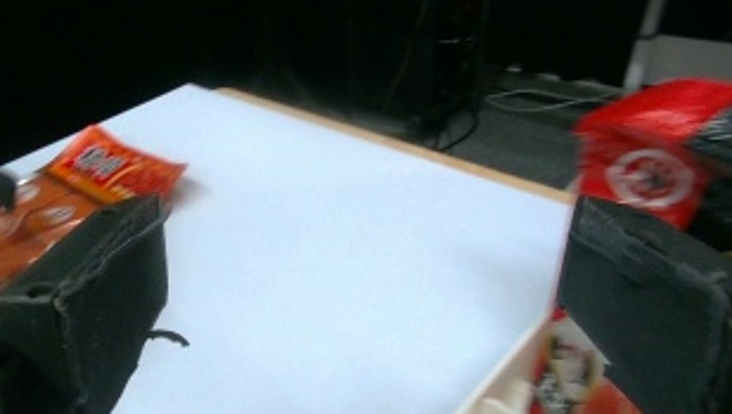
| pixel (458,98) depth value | 193.4 centimeters |
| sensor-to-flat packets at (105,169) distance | 53.3 centimeters |
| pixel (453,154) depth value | 181.1 centimeters |
